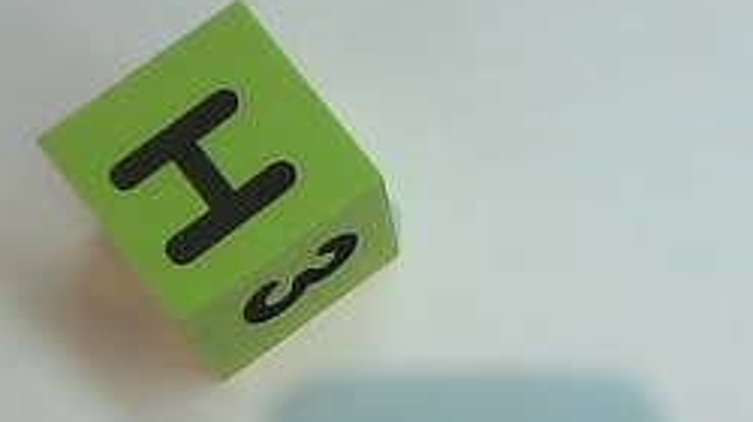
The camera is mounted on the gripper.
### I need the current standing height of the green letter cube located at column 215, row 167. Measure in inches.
2.0

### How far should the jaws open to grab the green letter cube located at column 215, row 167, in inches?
2.0

